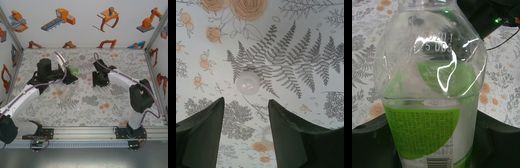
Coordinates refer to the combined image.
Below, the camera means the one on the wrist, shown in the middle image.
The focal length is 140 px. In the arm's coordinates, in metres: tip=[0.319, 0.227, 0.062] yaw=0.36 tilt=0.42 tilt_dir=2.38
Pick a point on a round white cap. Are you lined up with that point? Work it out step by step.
Round white cap: at (248, 83)
Spot straight below the gripper: (253, 80)
Gap right in the image ~ -0.007 m
Gap up in the image ~ -0.006 m
Image right, in the arm's axes = (cos(yaw), sin(yaw)) = (cos(0.36), sin(0.36)) = (0.936, 0.352)
Image up, in the arm's axes = (-sin(yaw), cos(yaw)) = (-0.352, 0.936)
Move = gap right * image right + gap up * image up = -0.007 * (0.936, 0.352) + (-0.006) * (-0.352, 0.936) = (-0.004, -0.008) m
New position = tip + move = (0.319, 0.227) + (-0.004, -0.008) = (0.315, 0.219) m
Distance to move = sqrt((-0.004)**2 + (-0.008)**2) = 0.009 m
Lined up (within 0.02 m)? 0.009 < 0.02, so yes
